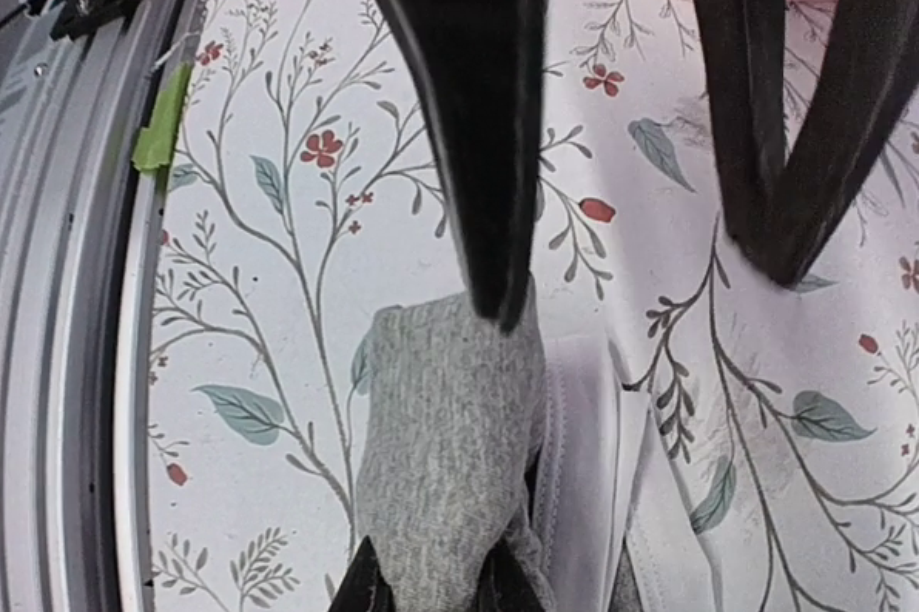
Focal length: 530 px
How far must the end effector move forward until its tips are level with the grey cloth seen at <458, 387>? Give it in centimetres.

0.7 cm

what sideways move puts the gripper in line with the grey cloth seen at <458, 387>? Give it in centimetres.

0.4 cm right

